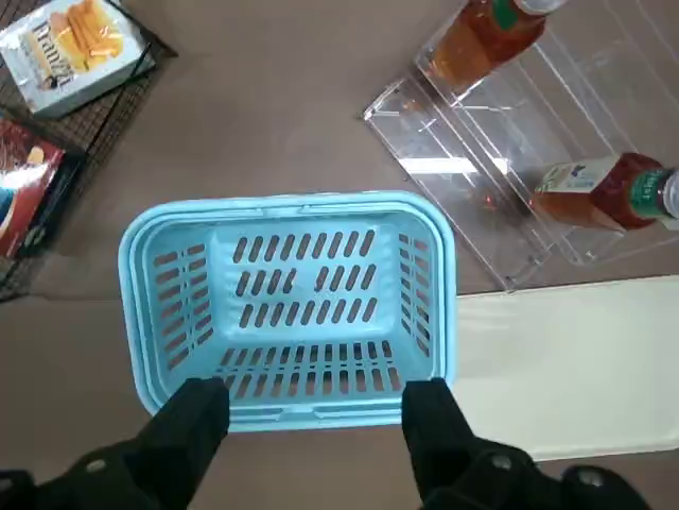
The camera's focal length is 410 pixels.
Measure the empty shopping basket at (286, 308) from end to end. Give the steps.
Actual size ≈ 32.0 cm
Edges: (124, 320), (455, 304)
Size in pixels = √((455 − 124)² + (320 − 304)²) = 331 px
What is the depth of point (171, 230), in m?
0.427
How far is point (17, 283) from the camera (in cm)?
56.8
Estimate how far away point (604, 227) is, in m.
0.385
